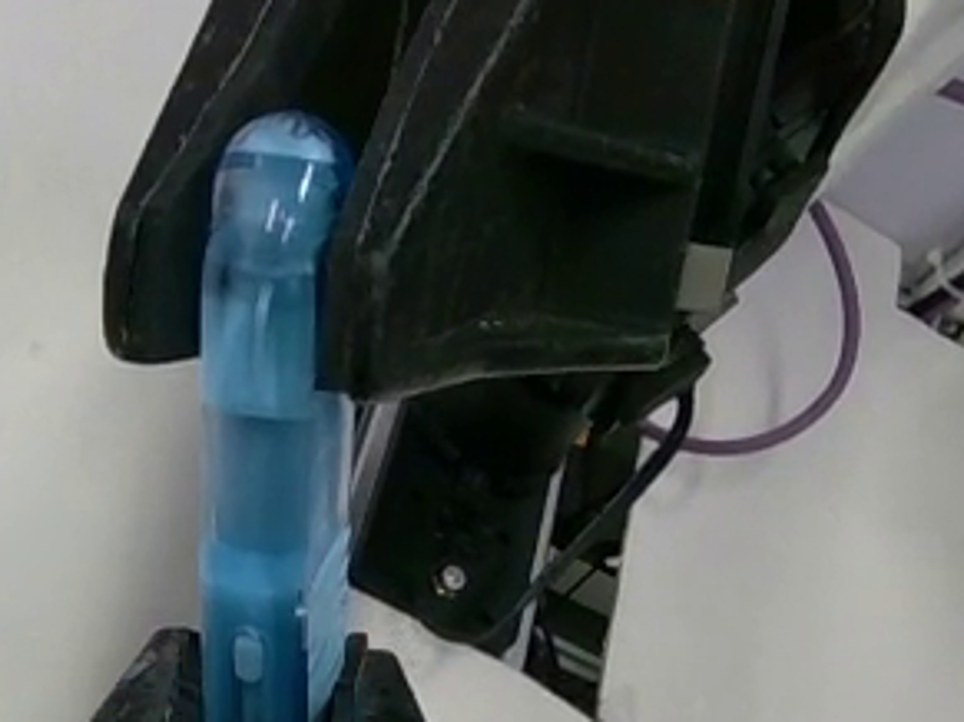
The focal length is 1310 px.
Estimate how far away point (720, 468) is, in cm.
61.2
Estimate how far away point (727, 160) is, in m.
0.16
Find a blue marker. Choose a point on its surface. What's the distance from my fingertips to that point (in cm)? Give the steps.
Where the fingertips would meet: pixel (274, 668), depth ~ 14.9 cm
Blue marker: pixel (273, 428), depth ~ 10.9 cm
Ahead = object depth - fingertip depth = 10.9 - 14.9 = -4.0 cm
Right of the fingertips ~ 0.1 cm
Down from the fingertips ~ -2.4 cm
Total distance = sqrt(ahead**2 + right**2 + down**2) = sqrt((-4.0)**2 + 0.1**2 + (-2.4)**2) = 4.7 cm
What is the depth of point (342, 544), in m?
0.12
